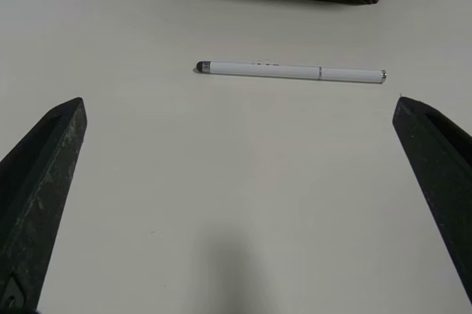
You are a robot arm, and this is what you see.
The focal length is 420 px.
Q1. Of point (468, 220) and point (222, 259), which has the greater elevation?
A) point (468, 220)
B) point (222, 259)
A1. A) point (468, 220)

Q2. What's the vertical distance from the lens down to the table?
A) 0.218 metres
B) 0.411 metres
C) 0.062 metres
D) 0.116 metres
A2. A) 0.218 metres

